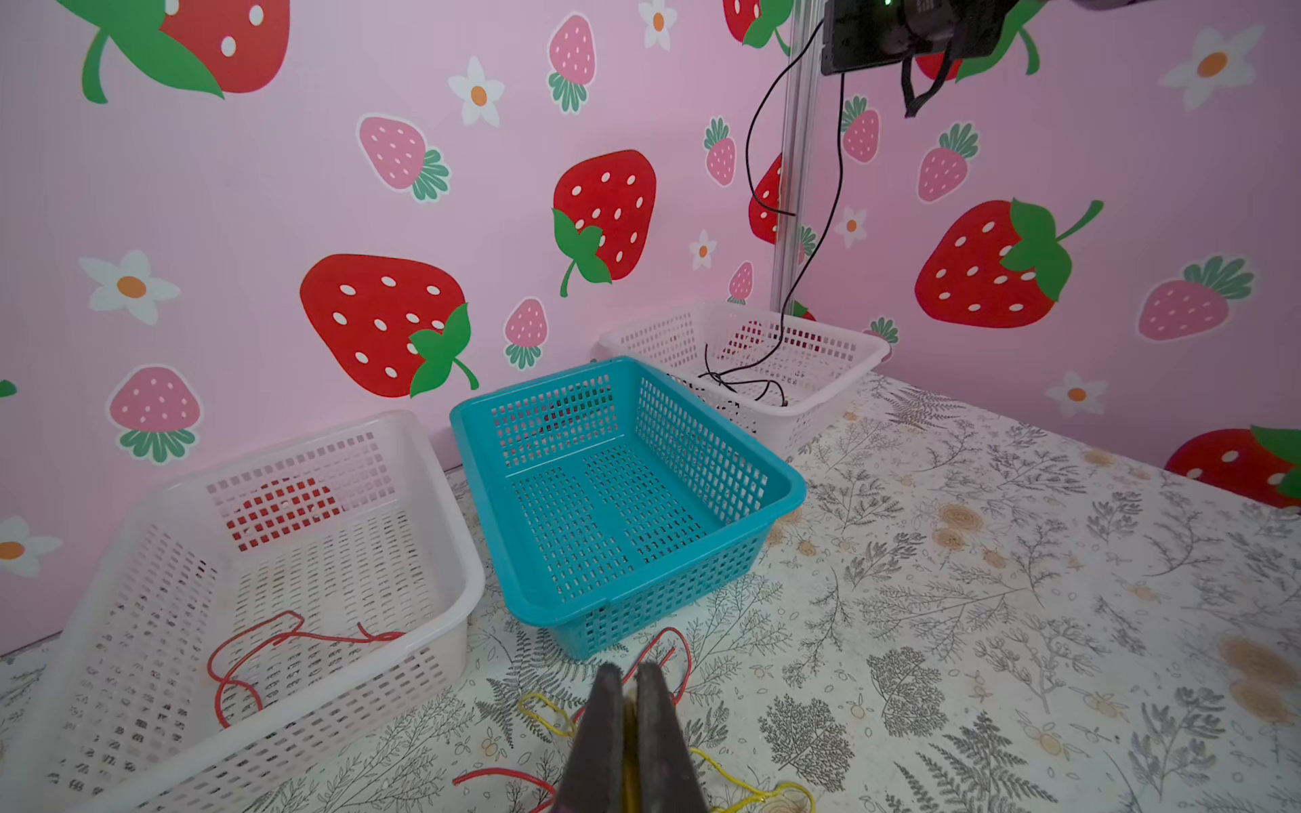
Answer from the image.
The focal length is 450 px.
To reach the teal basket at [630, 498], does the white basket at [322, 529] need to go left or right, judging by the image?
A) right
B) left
A) right
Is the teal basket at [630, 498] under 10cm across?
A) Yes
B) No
B) No
